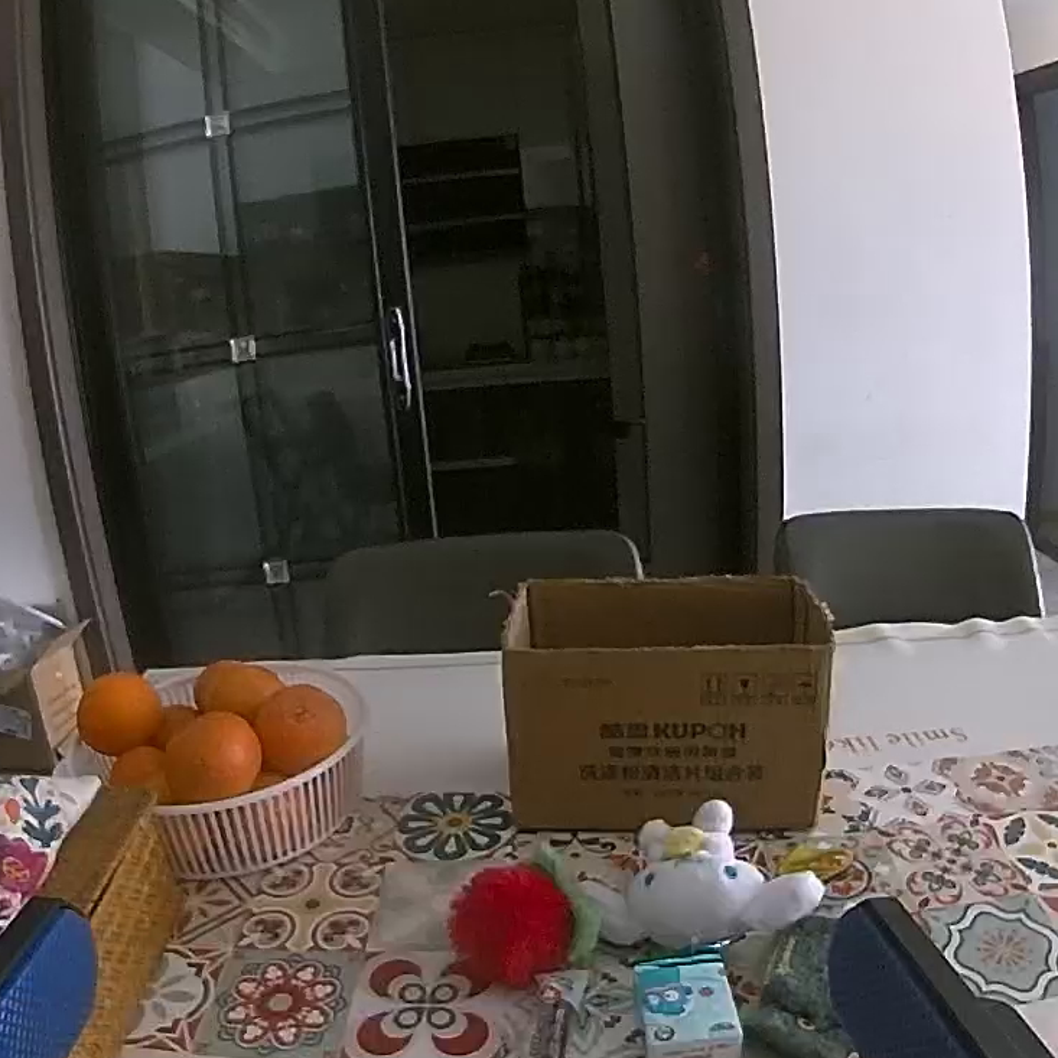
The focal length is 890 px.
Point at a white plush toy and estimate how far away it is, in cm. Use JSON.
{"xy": [692, 892], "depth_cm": 50.3}
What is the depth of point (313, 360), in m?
1.79
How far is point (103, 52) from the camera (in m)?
1.52
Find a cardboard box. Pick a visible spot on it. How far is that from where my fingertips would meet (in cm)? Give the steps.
Where the fingertips would meet: pixel (459, 883), depth ≈ 13.1 cm
Cardboard box: pixel (660, 696), depth ≈ 59.9 cm
Ahead = object depth - fingertip depth = 59.9 - 13.1 = 46.8 cm
Right of the fingertips ≈ 13.7 cm
Down from the fingertips ≈ -0.5 cm
Total distance = sqrt(ahead^2 + right^2 + down^2) = sqrt(46.8^2 + 13.7^2 + (-0.5)^2) = 48.8 cm
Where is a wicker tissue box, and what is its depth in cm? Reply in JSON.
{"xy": [114, 872], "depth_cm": 51.5}
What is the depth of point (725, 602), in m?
0.71
